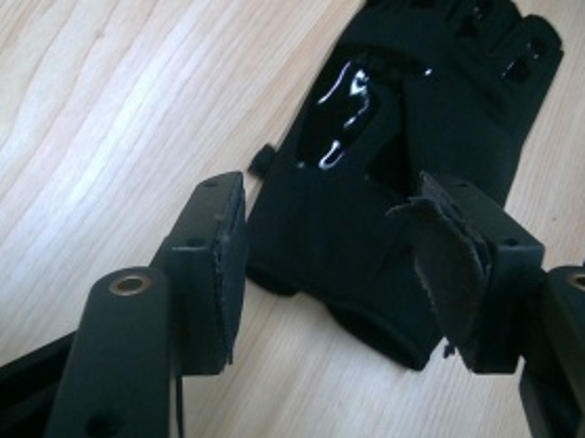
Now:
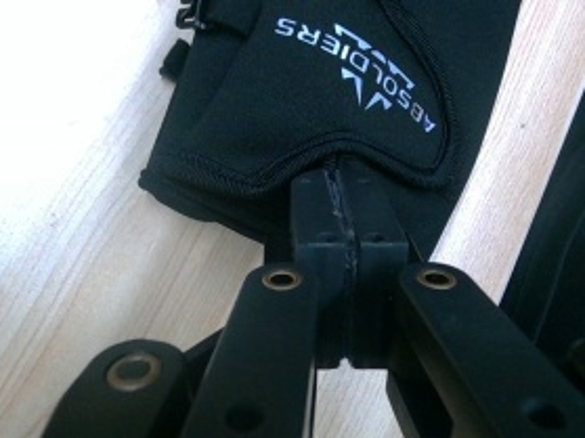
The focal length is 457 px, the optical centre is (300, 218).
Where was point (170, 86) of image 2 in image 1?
[259, 183]
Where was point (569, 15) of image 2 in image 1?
[582, 130]
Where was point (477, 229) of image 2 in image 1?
hidden
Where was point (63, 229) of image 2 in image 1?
hidden
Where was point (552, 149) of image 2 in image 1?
[582, 240]
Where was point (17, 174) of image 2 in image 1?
[125, 244]
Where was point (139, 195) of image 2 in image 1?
hidden
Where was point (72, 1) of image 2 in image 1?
[181, 110]
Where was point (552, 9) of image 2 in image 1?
[568, 125]
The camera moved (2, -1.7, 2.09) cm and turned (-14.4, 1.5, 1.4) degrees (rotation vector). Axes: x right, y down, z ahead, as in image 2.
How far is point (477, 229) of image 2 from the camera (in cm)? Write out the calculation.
Match in image 1: hidden, so can't triangulate
Estimated depth ≈ 17.2 cm
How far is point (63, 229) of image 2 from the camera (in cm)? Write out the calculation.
Match in image 1: hidden, so can't triangulate
Estimated depth ≈ 14.5 cm
